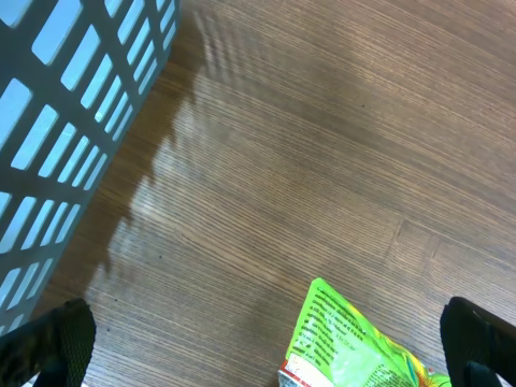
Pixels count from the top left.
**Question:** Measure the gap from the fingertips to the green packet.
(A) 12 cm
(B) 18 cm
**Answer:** (B)

